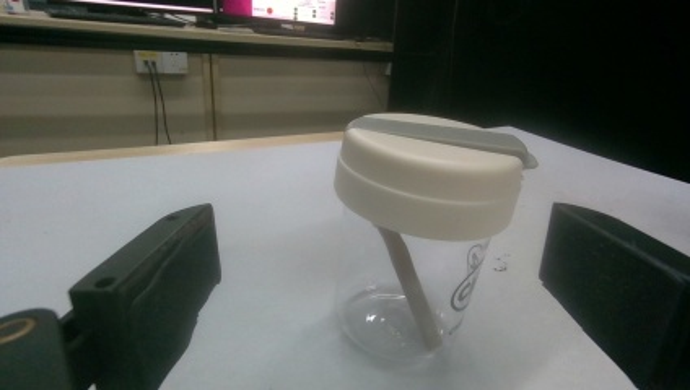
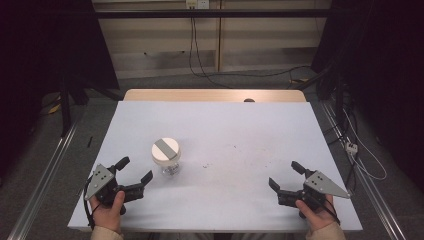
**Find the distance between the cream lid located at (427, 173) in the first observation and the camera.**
Around 12.9cm.

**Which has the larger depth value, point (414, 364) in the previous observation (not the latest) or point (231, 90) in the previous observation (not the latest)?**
Point (231, 90) in the previous observation (not the latest).

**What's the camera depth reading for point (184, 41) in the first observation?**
Around 96.8cm.

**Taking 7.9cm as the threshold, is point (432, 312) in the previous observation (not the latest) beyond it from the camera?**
Yes.

